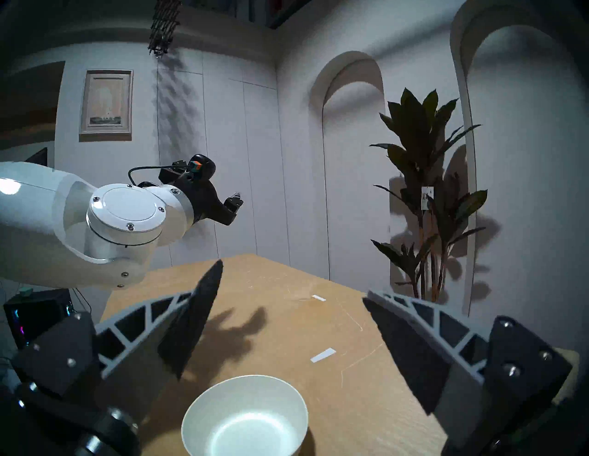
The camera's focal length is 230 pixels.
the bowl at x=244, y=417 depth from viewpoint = 0.226 m
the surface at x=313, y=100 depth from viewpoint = 2.055 m
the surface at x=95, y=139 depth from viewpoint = 1.432 m
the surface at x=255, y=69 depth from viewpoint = 2.158 m
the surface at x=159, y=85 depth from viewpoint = 1.659 m
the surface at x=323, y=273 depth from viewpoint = 2.303 m
